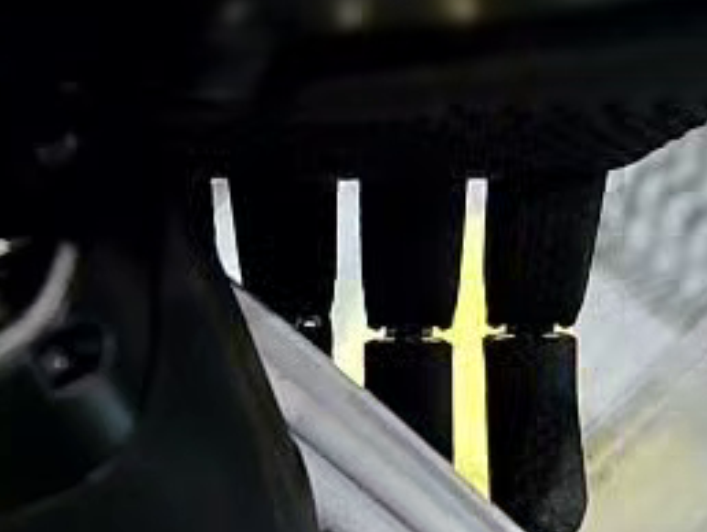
**Question:** Estimate how far from the lens the spot at [423, 368] is.
Options: 13.2 centimeters | 9.2 centimeters
**Answer:** 13.2 centimeters

**Question:** In terms of distance from the camera, does the spot at [491, 478] exceed the spot at [23, 527]?
Options: No | Yes
**Answer:** Yes

**Question:** What distance is the spot at [187, 407] from the camera at?
Options: 2.1 centimeters | 4.3 centimeters | 3.0 centimeters | 6.2 centimeters
**Answer:** 6.2 centimeters

**Question:** how much further is the spot at [437, 289] than the spot at [327, 396] from the cam
Options: 7.7 centimeters | 3.6 centimeters
**Answer:** 3.6 centimeters

**Question:** Measure how far the spot at [23, 527] and the spot at [423, 368] are from each other.
Options: 11.7 centimeters | 8.1 centimeters
**Answer:** 8.1 centimeters

**Question:** depth of the spot at [508, 163]
Options: 3.8 centimeters | 5.7 centimeters | 8.6 centimeters
**Answer:** 8.6 centimeters

